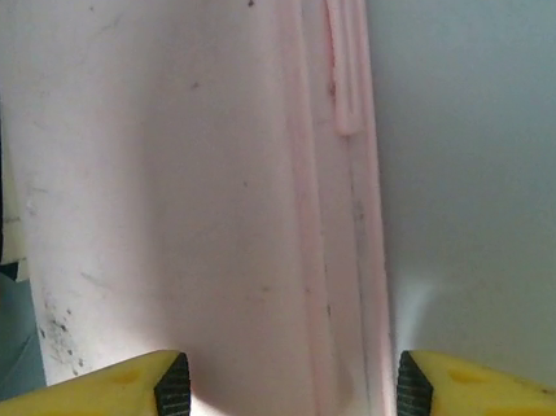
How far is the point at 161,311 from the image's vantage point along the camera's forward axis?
116mm

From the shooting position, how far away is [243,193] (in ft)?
0.321

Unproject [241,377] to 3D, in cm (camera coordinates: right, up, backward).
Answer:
(-0.7, -3.5, -10.7)

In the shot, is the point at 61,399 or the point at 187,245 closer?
the point at 61,399

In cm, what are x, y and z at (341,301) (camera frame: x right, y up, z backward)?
(1.2, -1.8, -9.9)

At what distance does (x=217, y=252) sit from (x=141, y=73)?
41mm

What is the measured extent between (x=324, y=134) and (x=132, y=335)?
67 mm

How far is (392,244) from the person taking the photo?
0.350 ft

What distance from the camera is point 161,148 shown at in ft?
0.353

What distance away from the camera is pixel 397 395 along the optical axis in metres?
0.099

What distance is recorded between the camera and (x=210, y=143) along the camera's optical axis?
100 millimetres

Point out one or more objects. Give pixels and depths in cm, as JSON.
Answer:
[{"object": "pink pencil case", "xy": [161, 127], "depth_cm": 10.7}]

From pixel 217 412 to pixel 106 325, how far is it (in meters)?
0.036

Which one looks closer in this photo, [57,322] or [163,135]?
[163,135]

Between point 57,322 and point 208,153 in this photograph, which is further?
point 57,322

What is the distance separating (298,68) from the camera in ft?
0.292

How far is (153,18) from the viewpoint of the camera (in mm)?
102
